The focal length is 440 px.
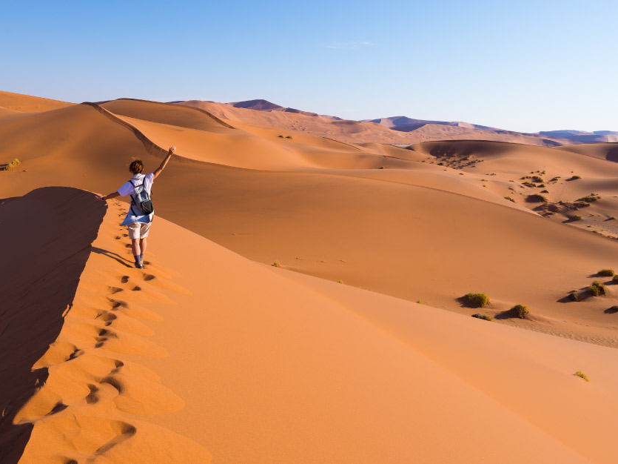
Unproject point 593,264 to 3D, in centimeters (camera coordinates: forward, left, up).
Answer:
(1574, -986, -114)

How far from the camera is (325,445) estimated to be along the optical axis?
2800 mm

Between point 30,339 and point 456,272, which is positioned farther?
point 456,272

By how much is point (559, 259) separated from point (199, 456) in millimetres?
16513

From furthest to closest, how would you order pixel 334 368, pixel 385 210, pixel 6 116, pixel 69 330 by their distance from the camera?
pixel 6 116, pixel 385 210, pixel 334 368, pixel 69 330

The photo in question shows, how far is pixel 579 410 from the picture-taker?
568 cm

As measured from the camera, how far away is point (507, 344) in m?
7.81

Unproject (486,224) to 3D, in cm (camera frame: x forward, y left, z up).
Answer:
(1854, -731, 29)

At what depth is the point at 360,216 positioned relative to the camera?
60.3 ft

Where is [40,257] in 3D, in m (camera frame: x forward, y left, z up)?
(6.49, 4.06, -0.38)

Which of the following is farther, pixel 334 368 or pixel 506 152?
pixel 506 152

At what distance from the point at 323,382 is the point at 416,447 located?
2.87 feet

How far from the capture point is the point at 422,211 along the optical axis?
63.7 ft

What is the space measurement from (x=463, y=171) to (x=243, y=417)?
5461cm

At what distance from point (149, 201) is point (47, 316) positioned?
2.20m

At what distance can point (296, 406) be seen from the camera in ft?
10.3

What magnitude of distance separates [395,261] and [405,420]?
1149 cm

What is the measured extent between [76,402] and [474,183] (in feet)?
126

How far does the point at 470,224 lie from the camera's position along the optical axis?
1846 centimetres

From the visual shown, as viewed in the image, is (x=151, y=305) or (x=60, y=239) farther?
(x=60, y=239)

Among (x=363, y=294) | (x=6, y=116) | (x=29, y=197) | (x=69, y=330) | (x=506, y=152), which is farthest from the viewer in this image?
(x=506, y=152)

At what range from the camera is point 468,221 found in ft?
61.4

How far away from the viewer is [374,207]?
1930 centimetres
